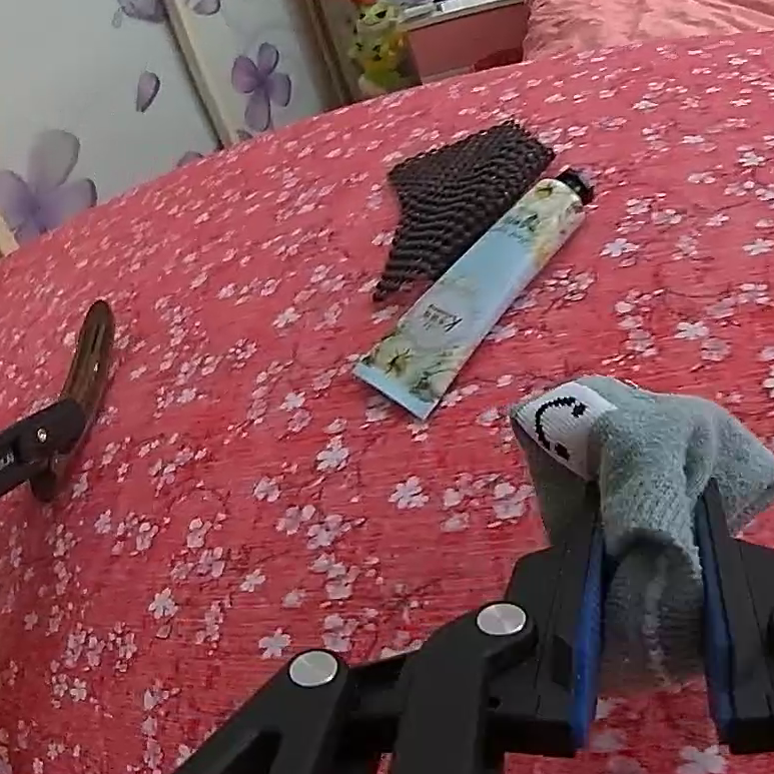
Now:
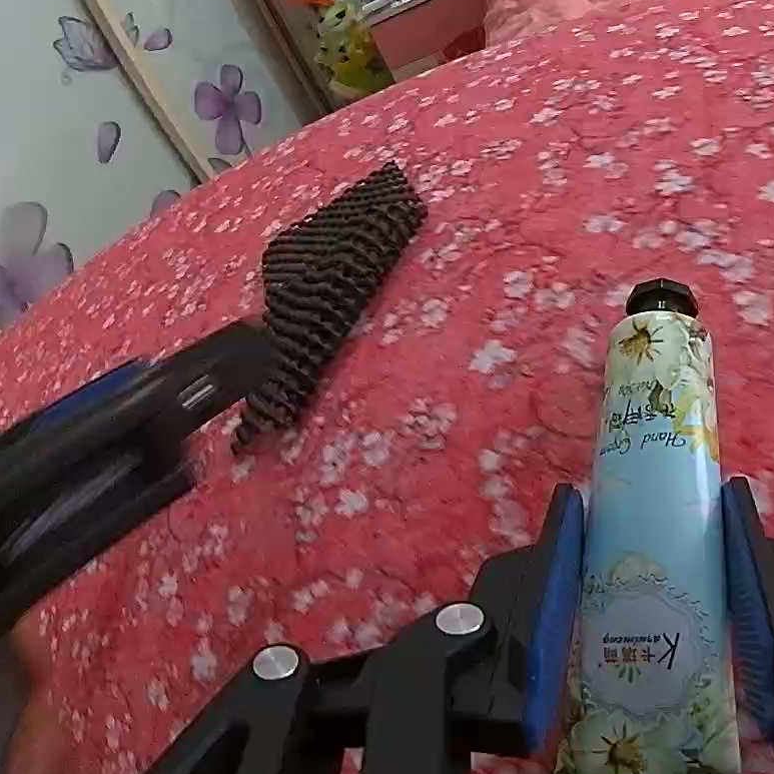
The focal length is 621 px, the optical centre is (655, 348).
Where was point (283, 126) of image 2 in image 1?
[309, 114]
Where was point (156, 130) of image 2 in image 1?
[192, 92]
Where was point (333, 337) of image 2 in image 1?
[477, 228]
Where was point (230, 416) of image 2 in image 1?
[368, 279]
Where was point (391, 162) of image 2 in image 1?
[510, 121]
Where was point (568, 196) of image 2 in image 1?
[670, 159]
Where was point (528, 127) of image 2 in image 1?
[630, 111]
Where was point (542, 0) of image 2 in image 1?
[583, 30]
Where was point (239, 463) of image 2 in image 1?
[380, 310]
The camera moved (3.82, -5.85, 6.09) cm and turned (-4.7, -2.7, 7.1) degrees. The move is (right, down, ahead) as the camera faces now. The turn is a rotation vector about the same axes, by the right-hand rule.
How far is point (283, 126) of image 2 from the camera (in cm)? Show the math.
In image 1: (309, 114)
Lens distortion: too large to triangulate
Depth ≈ 171.0 cm
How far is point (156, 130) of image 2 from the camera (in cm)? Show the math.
In image 1: (192, 92)
Lens distortion: too large to triangulate
Depth ≈ 110.8 cm
